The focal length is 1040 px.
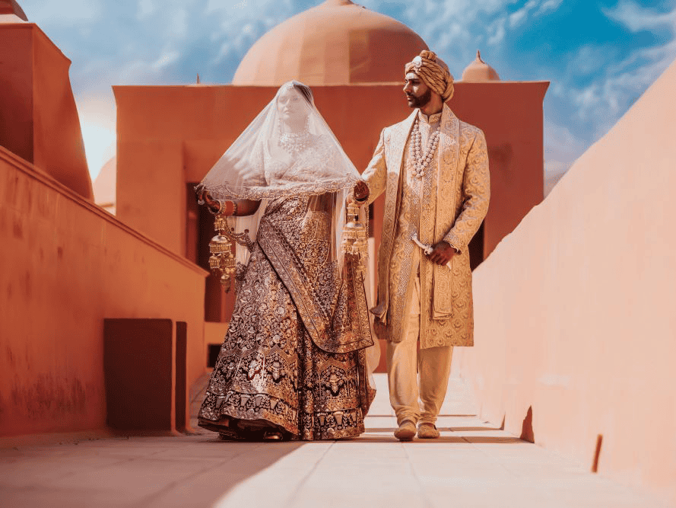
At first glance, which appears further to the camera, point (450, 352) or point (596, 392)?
point (450, 352)

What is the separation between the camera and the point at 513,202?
15.5m

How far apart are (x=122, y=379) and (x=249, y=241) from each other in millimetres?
1246

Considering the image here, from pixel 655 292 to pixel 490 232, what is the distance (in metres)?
12.5

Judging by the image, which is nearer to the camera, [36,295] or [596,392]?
[596,392]

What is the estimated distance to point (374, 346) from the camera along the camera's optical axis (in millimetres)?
5866

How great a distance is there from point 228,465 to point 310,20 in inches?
637

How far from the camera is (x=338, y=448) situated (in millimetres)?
4742

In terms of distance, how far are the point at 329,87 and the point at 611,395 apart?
1254 centimetres

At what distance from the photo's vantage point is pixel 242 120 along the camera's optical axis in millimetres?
15789

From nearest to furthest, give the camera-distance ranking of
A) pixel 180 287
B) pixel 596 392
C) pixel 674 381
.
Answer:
pixel 674 381 → pixel 596 392 → pixel 180 287

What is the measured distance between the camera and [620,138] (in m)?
3.71

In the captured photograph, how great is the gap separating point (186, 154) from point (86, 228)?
10.1m

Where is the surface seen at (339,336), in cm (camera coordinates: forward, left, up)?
(564, -1, -44)

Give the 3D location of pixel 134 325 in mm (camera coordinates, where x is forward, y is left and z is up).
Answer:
(6398, 1244, -438)

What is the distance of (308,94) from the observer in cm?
623

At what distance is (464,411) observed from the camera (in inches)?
351

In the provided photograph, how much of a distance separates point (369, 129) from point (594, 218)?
11.6 metres

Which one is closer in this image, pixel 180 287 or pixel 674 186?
pixel 674 186

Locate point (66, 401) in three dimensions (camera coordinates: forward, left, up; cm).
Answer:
(562, 146, -79)

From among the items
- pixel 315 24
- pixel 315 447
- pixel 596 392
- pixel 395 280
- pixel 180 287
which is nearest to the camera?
pixel 596 392

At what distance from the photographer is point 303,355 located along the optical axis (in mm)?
5603

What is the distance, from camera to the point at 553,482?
3.34 metres
